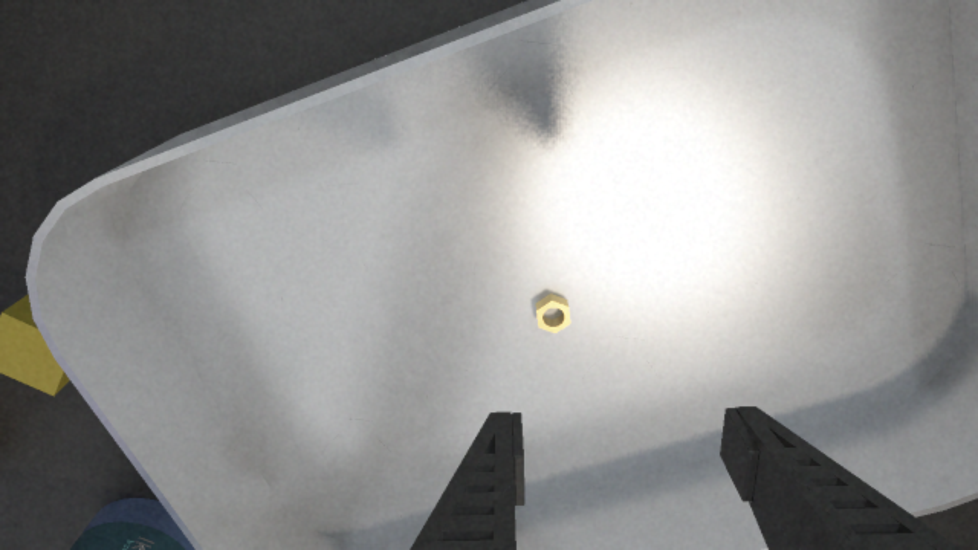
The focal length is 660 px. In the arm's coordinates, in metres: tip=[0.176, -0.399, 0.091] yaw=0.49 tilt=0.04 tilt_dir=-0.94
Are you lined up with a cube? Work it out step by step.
Cube: at (28, 350)
Where the gripper would land: (566, 237)
Offset right in the picture ≈ -0.205 m
Offset up in the picture ≈ -0.029 m
Picture right, in the arm's axes = (cos(yaw), sin(yaw)) = (cos(0.49), sin(0.49)) = (0.882, 0.471)
Picture up, in the arm's axes = (-sin(yaw), cos(yaw)) = (-0.471, 0.882)
Move = offset right * picture right + offset up * picture up = -0.205 * (0.882, 0.471) + (-0.029) * (-0.471, 0.882) = (-0.167, -0.122) m
Goal = tip + move = (0.176, -0.399) + (-0.167, -0.122) = (0.009, -0.521) m
Distance to move = sqrt((-0.167)^2 + (-0.122)^2) = 0.207 m
Lined up (within 0.02 m)? 0.207 >= 0.02, so no
